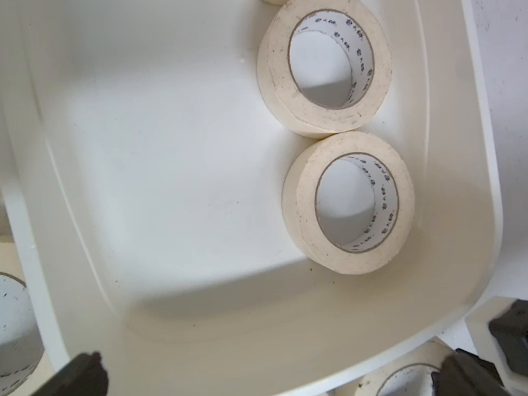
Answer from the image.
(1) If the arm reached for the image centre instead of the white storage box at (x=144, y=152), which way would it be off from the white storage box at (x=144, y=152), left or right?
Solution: right
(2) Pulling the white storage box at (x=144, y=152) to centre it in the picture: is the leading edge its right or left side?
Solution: right
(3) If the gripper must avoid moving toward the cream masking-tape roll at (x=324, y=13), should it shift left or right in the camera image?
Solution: left
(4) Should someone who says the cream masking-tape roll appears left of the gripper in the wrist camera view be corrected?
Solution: yes
